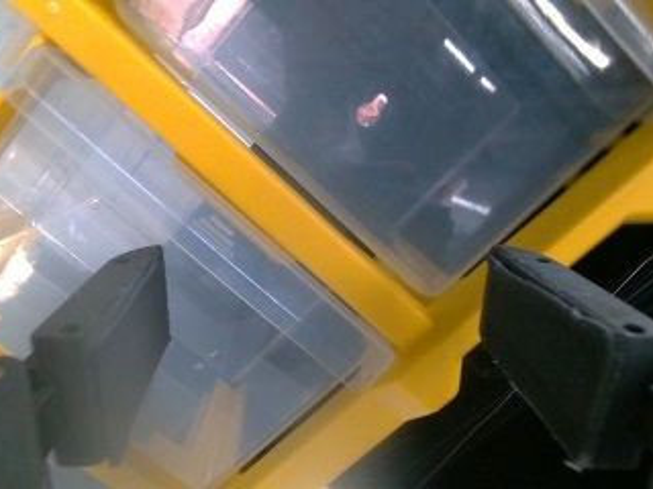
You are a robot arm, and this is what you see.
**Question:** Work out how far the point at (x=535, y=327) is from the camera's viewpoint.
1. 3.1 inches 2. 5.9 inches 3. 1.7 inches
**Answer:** 1.

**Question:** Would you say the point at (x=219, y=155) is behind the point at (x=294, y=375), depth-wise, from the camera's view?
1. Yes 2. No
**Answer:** 2.

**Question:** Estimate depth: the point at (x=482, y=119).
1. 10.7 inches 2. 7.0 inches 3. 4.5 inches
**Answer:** 3.

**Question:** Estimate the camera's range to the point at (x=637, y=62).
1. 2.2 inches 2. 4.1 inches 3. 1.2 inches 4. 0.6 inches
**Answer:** 2.

